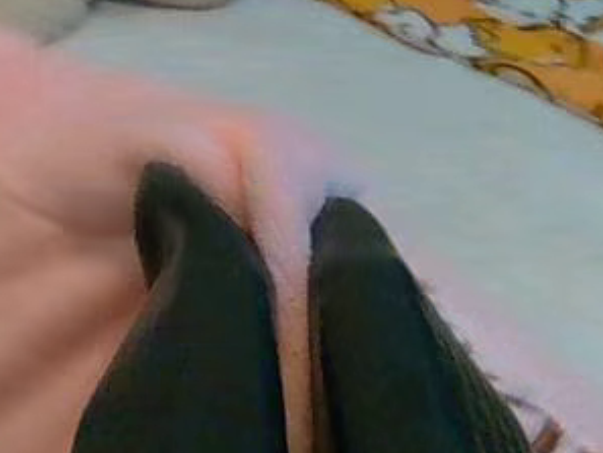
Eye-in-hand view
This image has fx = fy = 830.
Of the spot at pixel (291, 200) and the spot at pixel (49, 291), the one sitting further away is the spot at pixel (49, 291).
The spot at pixel (476, 96) is farther from the camera than the spot at pixel (553, 279) by 28.0cm.
distance from the spot at pixel (291, 200) to the spot at pixel (437, 49) is roughly 98.1cm
Between the spot at pixel (295, 181) and the spot at pixel (437, 49), the object deeper in the scene is the spot at pixel (437, 49).
The distance from the camera to the spot at pixel (394, 348) is 7.2cm.
The distance of the spot at pixel (553, 279) from the spot at pixel (394, 348) is about 60.9cm.
